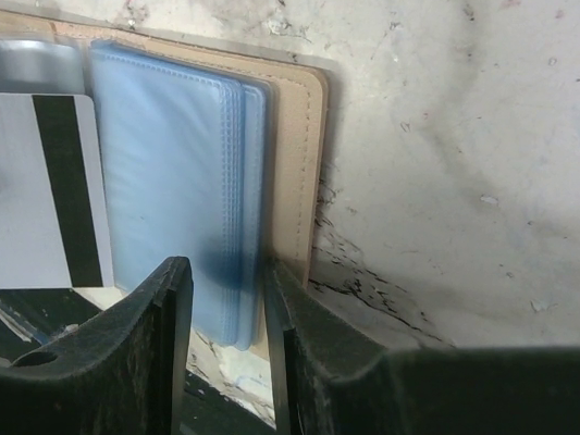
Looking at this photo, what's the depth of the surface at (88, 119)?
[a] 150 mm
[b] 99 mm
a

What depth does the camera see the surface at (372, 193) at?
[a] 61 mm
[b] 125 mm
b

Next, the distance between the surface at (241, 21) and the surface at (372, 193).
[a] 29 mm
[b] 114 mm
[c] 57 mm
c

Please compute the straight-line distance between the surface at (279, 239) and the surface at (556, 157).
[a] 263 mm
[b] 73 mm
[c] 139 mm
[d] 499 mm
b

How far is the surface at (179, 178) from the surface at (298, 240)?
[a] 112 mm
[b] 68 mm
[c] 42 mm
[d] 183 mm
c

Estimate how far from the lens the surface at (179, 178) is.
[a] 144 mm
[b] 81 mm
a

